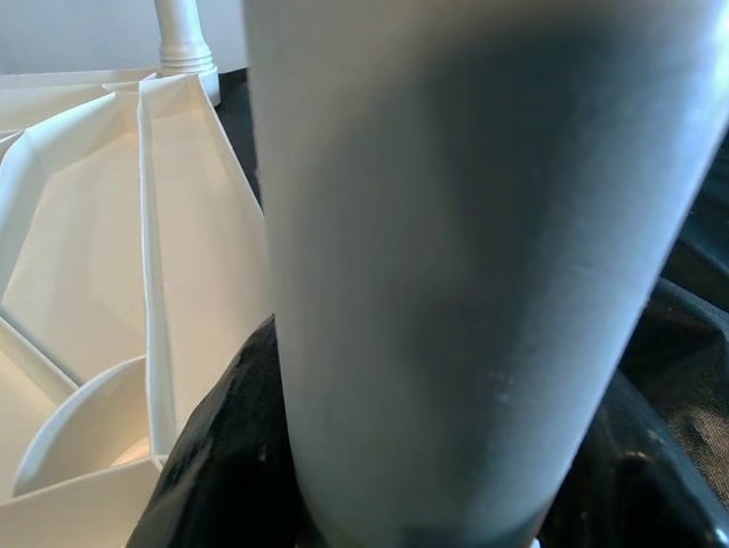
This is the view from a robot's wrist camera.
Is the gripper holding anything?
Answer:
No gripper fingers are clearly visible, so I can't tell whether it is holding the large pale cylinder close to the camera.
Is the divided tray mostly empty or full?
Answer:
Mostly empty
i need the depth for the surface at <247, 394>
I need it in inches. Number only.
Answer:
2.5
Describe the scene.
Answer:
A large, smooth, pale grey-white object fills the middle of the view, very close to the camera. To the left is a cream-white tray-like piece with thin dividing walls, with a white post behind it. Dark, wrinkled, shiny material lies below and to the right.
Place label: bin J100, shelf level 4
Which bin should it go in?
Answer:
Bin J100
